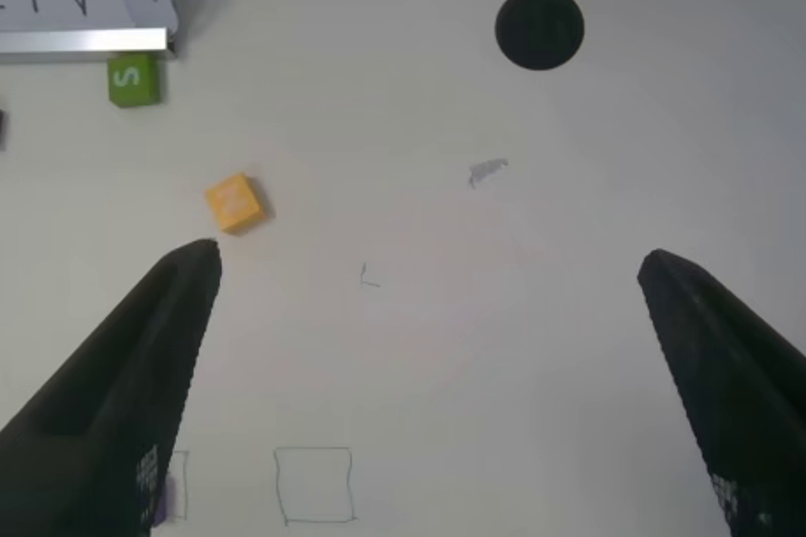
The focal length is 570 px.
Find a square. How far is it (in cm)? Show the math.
Pixel: (312, 467)
Opposite edges: (314, 448), (316, 522)
Size in pixels = sqrt((316 - 314)^2 + (522 - 448)^2) = 74 px
Physical size: about 4.7 cm
Distance = focal length * physical size / size in pixels = 570 * 4.7 / 74 = 36.2 cm
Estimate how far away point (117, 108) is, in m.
0.397
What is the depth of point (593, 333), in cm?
36.5
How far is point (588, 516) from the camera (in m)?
0.356
